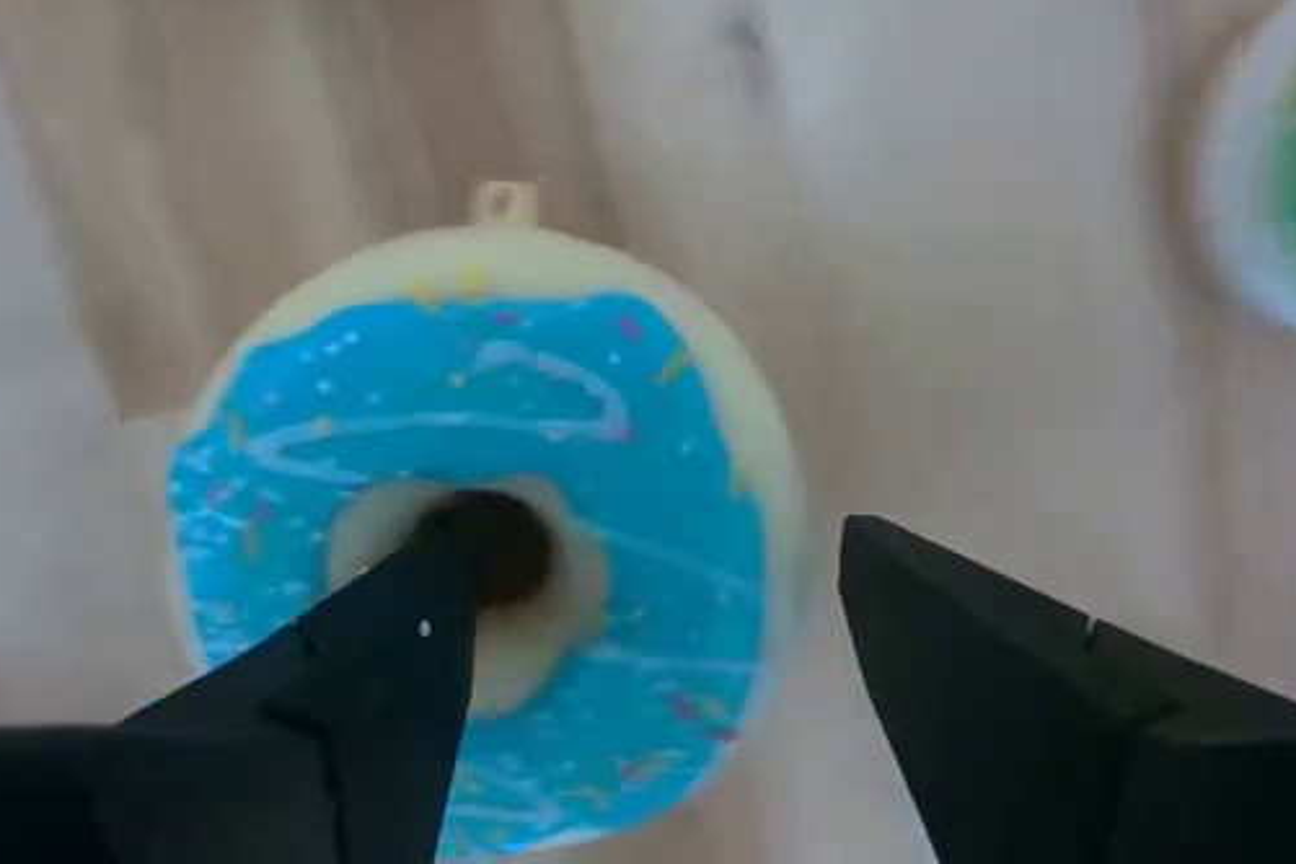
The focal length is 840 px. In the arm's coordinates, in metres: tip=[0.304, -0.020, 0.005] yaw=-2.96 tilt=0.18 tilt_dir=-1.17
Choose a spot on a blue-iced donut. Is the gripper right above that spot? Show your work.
Blue-iced donut: pixel (531, 425)
Spot straight below the gripper: (662, 546)
Error right in the image ≈ -0.015 m
Error up in the image ≈ 0.020 m
Image right, in the arm's axes = (cos(yaw), sin(yaw)) = (cos(-2.96), sin(-2.96)) = (-0.984, -0.181)
Image up, in the arm's axes = (-sin(yaw), cos(yaw)) = (0.181, -0.984)
Move = error right · image right + error up · image up = -0.015 · (-0.984, -0.181) + 0.020 · (0.181, -0.984) = (0.018, -0.017) m
New position = tip + move = (0.304, -0.020) + (0.018, -0.017) = (0.322, -0.037) m
Length of the move = √(0.018² + (-0.017)²) = 0.025 m
Lined up (within 0.02 m)? 0.025 ≥ 0.02, so no
